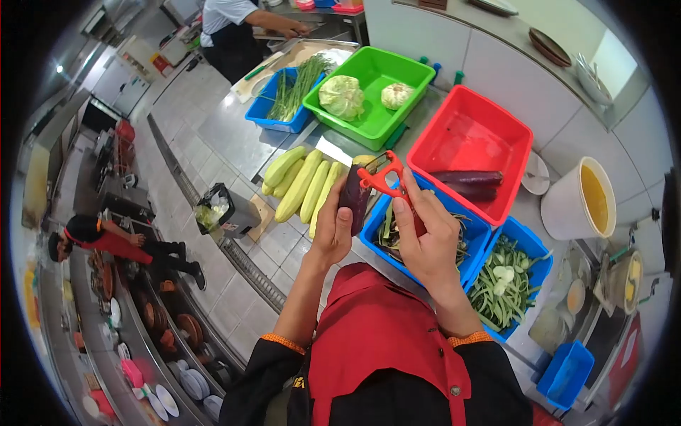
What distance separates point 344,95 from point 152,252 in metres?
2.708

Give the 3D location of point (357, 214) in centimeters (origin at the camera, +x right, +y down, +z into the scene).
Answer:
(1.5, -0.9, 28.5)

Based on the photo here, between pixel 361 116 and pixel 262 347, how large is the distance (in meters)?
0.762

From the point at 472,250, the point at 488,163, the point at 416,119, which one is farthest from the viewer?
the point at 416,119

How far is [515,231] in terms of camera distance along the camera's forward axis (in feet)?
1.614

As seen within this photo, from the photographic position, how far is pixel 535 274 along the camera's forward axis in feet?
1.566

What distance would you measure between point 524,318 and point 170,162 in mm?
3670

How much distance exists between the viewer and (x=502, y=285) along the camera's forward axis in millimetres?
460

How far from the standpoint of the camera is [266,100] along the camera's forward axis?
740 mm

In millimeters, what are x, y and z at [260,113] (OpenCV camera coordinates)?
(-337, -428, 739)

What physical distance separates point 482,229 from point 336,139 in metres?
0.570

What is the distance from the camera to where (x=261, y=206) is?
1.702m

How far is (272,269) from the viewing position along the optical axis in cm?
159.7

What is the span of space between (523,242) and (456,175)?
299 millimetres

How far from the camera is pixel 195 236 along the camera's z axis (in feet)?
6.162

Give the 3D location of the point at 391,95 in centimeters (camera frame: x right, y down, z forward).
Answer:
(15.7, -43.6, 65.5)

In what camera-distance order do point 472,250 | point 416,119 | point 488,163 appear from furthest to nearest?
1. point 416,119
2. point 488,163
3. point 472,250

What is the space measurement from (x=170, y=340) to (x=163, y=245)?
1.320m

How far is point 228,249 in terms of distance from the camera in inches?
69.46

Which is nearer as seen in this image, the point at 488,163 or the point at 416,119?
the point at 488,163

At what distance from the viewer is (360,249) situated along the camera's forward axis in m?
0.618

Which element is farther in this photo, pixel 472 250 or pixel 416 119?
pixel 416 119
